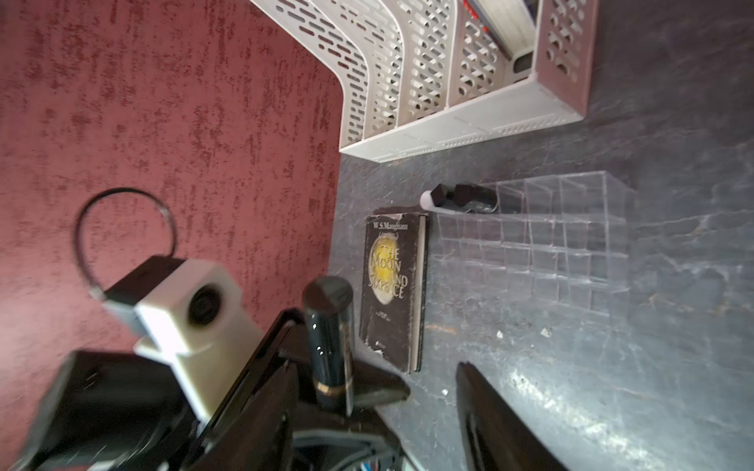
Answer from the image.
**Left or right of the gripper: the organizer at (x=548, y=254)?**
Right

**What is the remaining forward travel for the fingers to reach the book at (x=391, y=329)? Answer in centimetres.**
24.4 centimetres

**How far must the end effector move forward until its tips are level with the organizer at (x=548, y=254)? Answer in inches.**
6.1 inches

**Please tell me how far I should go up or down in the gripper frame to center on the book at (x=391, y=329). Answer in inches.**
Down by 8.9 inches

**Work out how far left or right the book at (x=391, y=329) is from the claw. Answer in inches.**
Right by 1.1 inches

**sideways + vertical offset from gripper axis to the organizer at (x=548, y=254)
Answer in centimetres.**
Right by 16.7 centimetres / down by 4.4 centimetres

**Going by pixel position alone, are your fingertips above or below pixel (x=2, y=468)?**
Above

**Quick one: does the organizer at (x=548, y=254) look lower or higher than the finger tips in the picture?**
Higher

